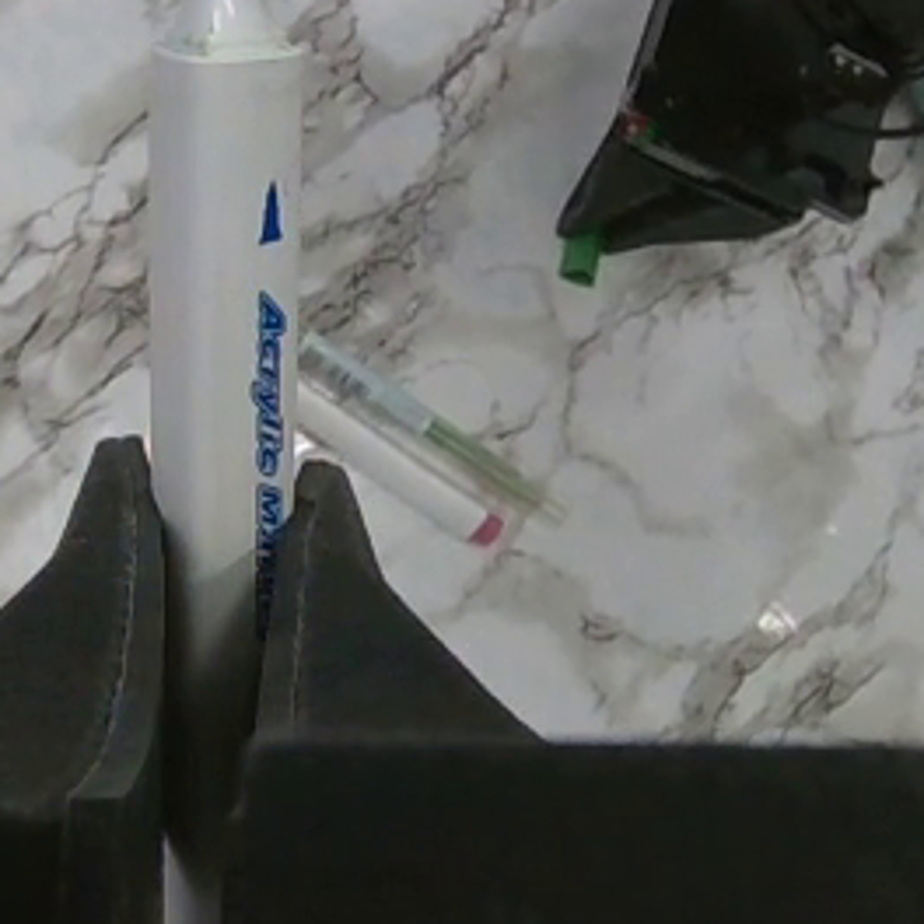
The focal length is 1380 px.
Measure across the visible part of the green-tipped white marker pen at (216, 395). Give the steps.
Actual size ≈ 1.2 cm
Opposite edges: (151, 394), (295, 397)
Size in the image = √((295 − 151)² + (397 − 394)²) = 144 px
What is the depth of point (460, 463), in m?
0.44
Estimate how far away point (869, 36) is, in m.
0.35
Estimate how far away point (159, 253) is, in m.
0.11
